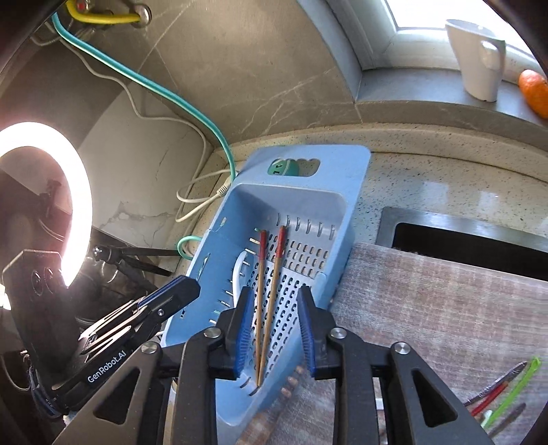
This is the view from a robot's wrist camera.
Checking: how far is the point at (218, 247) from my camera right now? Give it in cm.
28.6cm

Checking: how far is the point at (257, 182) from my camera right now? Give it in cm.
26.2cm

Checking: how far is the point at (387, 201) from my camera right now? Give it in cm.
24.4cm

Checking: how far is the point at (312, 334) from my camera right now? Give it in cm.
8.0cm

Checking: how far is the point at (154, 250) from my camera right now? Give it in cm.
36.7cm

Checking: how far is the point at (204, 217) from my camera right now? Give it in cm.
45.1cm

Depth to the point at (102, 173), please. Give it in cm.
28.4cm

